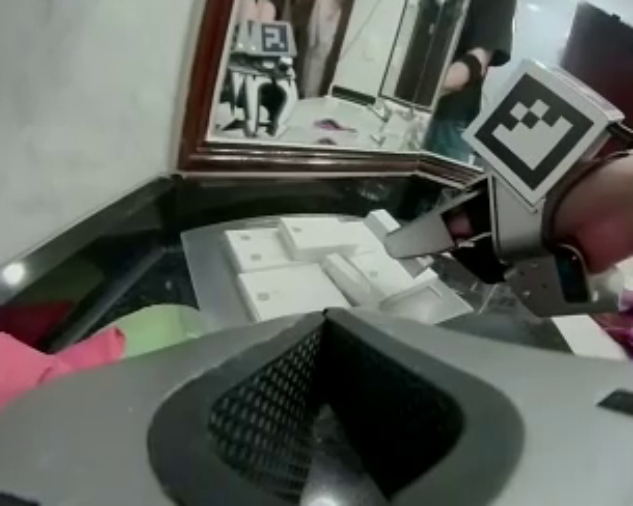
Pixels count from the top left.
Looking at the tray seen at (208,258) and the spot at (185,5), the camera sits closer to the spot at (185,5).
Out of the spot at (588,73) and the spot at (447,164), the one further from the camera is the spot at (588,73).
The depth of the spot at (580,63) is 134.4 cm.
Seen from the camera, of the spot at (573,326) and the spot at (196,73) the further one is the spot at (573,326).
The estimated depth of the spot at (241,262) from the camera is 28.6 cm.
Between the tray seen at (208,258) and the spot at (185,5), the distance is 22.7 cm.
